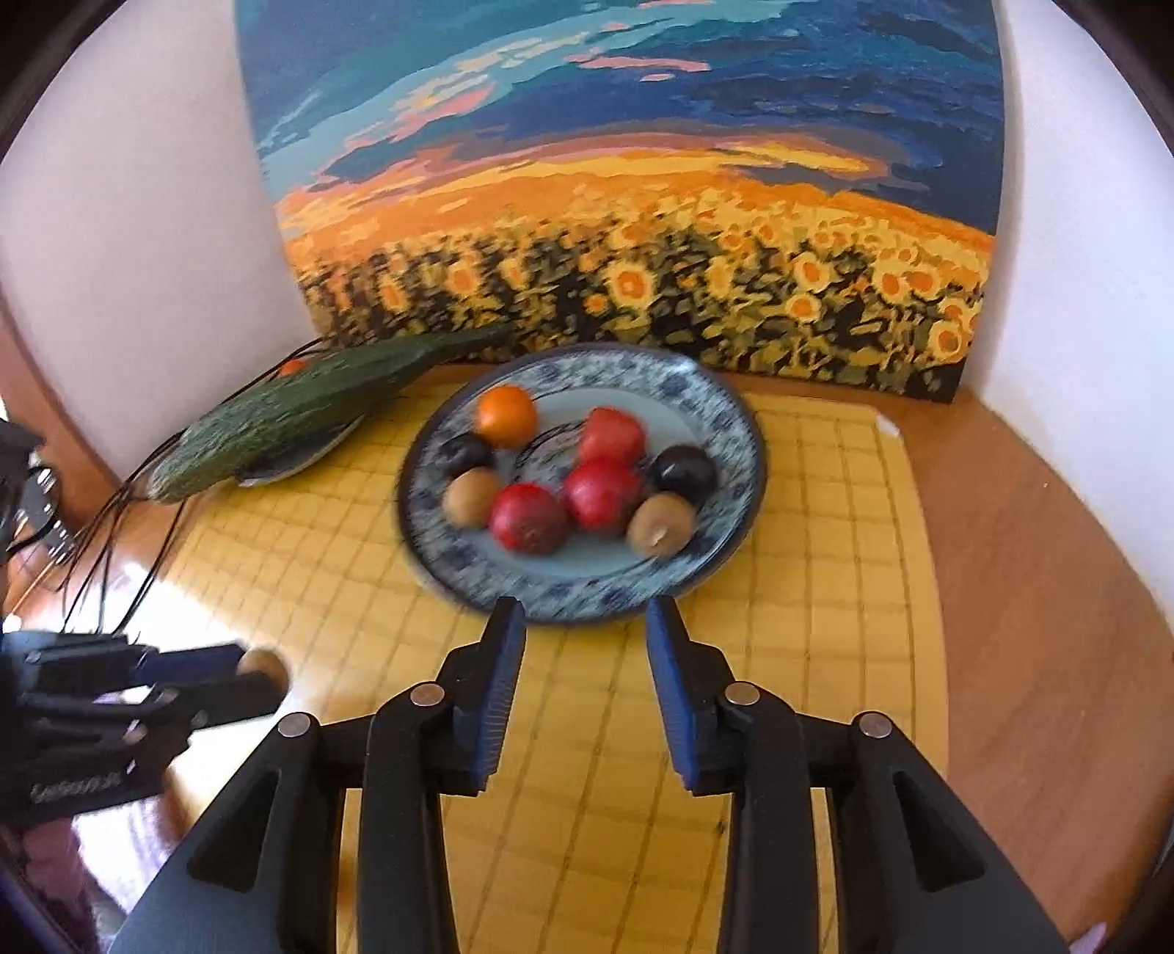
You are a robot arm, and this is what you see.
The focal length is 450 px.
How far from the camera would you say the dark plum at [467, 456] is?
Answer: The depth is 20.4 cm.
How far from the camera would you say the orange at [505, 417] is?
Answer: The depth is 21.5 cm.
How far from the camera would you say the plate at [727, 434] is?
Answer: The depth is 21.0 cm.
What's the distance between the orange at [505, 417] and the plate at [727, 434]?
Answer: Just about 10.8 cm.
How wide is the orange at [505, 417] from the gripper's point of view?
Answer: It's about 3.3 cm across.
